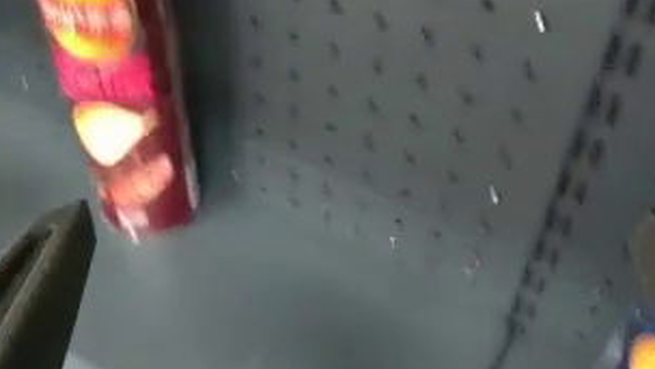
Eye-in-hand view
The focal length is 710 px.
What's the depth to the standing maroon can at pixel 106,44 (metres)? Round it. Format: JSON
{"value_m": 0.35}
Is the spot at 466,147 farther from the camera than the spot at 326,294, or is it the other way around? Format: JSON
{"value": "spot at 326,294"}
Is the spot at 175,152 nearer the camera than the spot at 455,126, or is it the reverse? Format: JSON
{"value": "spot at 455,126"}
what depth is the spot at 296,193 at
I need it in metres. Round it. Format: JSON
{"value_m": 0.45}
